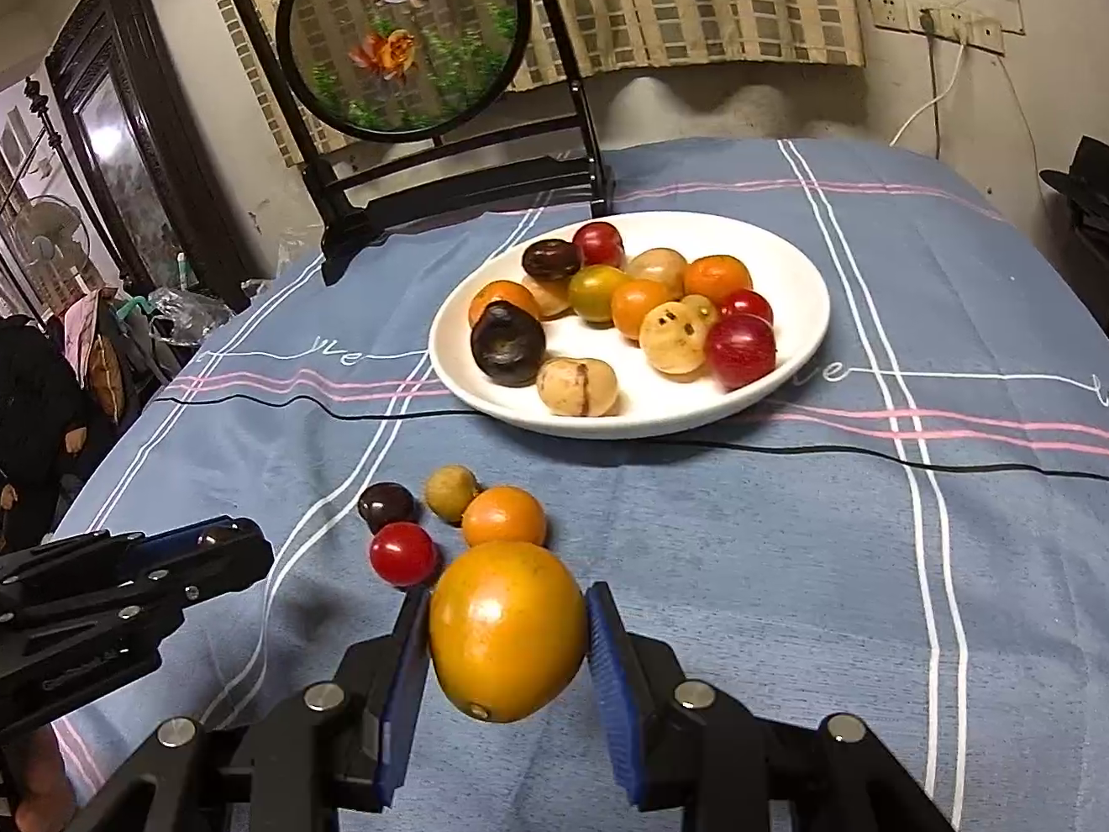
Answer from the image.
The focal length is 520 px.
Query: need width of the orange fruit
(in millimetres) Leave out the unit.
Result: 34
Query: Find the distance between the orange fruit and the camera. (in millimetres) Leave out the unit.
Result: 98
